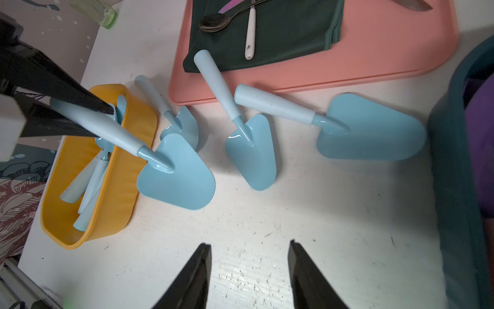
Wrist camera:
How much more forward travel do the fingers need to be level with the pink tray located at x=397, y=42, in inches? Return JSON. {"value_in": 6.5}
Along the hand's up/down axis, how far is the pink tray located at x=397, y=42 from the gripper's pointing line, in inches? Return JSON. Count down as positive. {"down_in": -4.1}
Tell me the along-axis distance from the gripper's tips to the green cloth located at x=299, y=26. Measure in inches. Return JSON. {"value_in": 9.1}
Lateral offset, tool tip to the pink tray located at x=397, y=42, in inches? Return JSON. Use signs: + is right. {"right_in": 6.6}
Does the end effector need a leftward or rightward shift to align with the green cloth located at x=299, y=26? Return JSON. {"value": "right"}
